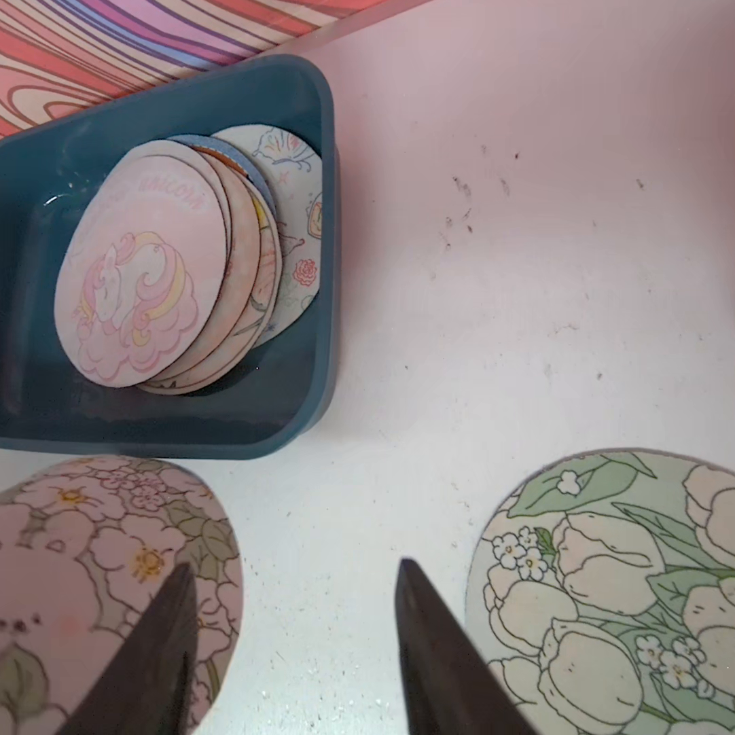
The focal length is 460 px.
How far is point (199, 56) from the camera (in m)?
0.435
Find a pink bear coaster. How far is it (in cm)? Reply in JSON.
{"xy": [141, 272], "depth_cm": 35.8}
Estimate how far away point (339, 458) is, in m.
0.307
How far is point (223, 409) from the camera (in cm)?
34.4
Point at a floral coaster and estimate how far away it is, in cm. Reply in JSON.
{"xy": [667, 606], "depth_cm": 23.0}
